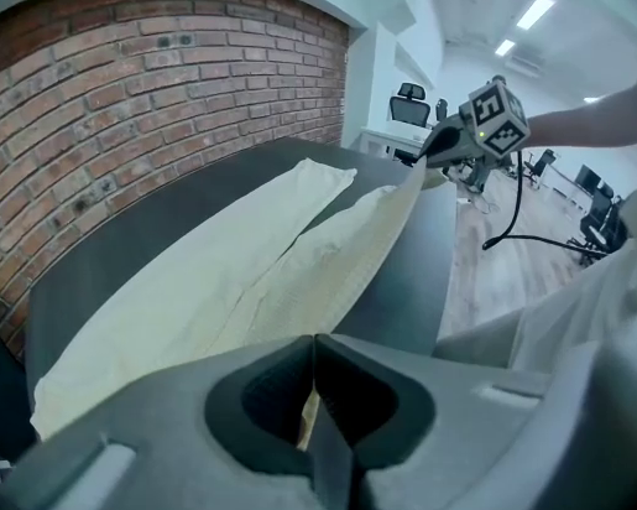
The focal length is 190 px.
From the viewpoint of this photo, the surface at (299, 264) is 11.9 in away.
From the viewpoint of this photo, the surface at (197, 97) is 16.8 in away.
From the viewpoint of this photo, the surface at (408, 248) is 13.4 in away.
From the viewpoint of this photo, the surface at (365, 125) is 45.1 in away.
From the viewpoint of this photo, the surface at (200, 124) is 19.4 in away.
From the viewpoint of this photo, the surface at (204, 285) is 10.4 in away.
